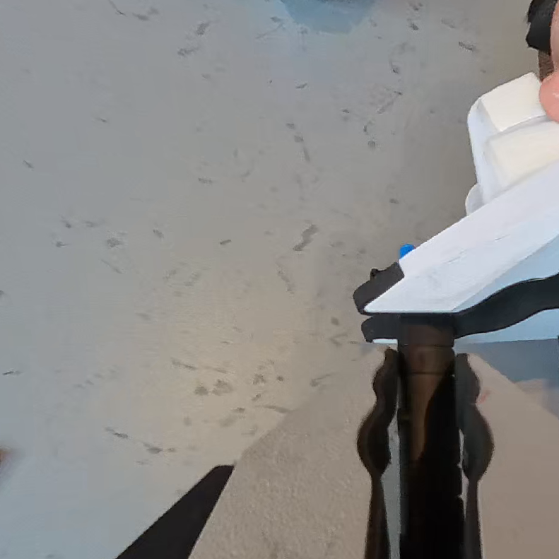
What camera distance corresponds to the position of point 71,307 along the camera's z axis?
188 mm

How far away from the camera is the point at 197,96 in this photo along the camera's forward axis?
0.753ft

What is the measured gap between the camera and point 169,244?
203 mm

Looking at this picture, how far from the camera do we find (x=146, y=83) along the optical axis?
0.228 metres

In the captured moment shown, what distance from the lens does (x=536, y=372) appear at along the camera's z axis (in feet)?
0.665

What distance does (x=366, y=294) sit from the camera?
5.87 inches

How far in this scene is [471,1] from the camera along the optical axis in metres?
0.283
